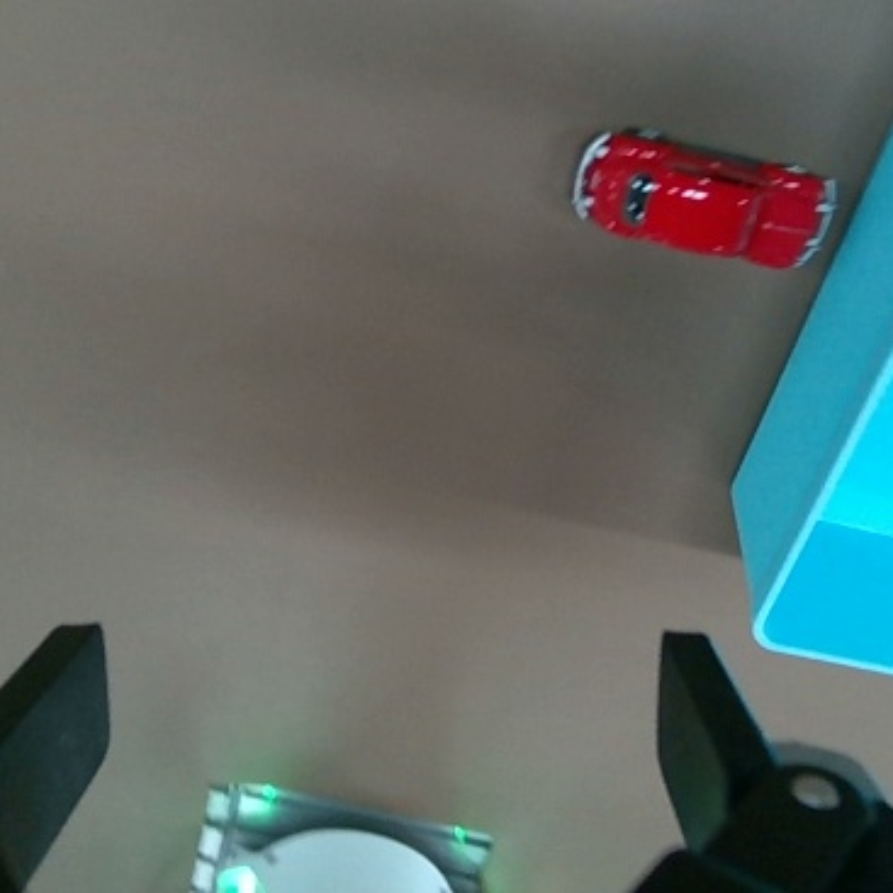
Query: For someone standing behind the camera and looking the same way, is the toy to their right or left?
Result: right
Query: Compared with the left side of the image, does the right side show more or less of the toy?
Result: more
